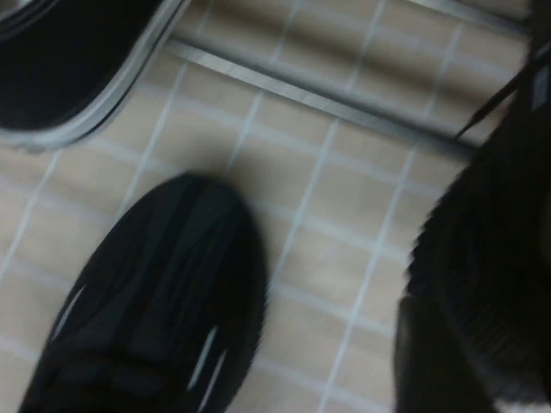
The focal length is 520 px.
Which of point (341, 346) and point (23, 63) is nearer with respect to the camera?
point (23, 63)

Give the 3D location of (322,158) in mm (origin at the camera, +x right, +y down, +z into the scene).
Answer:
(27, -28, 305)

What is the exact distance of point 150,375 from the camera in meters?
0.220

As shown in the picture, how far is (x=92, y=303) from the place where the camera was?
0.780 feet

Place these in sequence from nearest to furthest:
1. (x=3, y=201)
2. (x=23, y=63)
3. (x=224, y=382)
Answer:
1. (x=23, y=63)
2. (x=224, y=382)
3. (x=3, y=201)

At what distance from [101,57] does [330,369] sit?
192 millimetres

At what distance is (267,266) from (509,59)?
18.5 cm

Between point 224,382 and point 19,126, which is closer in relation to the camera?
point 19,126

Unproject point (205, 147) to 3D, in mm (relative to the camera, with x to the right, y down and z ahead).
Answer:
(-42, -35, 309)

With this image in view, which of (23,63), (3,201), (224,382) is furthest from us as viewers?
(3,201)

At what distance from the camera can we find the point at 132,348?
22.5cm

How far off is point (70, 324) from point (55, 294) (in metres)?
0.062

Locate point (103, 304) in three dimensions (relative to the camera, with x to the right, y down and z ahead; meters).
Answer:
(-0.078, 0.045, 0.235)

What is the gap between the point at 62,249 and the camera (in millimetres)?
297

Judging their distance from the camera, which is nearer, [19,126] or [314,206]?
[19,126]

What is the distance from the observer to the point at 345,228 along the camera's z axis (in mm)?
295

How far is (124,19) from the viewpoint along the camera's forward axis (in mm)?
193

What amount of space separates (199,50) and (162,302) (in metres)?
0.164

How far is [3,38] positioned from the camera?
0.160 metres

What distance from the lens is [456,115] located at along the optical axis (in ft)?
0.993

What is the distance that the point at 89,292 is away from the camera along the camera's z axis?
0.243 meters

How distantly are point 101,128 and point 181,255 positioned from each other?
6.7cm
